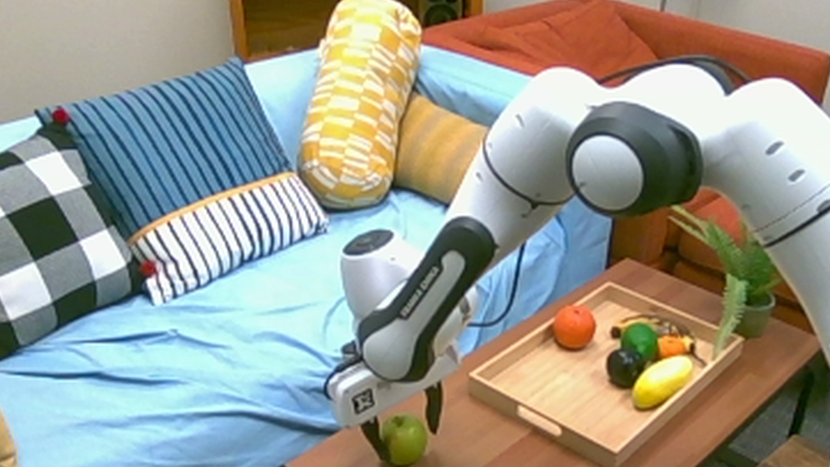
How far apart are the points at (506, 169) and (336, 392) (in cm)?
43.4
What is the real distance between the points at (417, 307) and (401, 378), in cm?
10.4
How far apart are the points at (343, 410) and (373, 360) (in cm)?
17.1
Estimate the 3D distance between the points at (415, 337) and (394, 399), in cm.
24.4
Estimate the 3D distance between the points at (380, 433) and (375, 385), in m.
0.086
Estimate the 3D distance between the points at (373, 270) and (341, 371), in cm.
15.8
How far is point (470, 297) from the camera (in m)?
1.139
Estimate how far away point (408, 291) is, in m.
1.023
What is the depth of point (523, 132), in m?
0.901
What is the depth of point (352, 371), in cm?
122.8
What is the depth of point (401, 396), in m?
1.280
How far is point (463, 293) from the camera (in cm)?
99.8
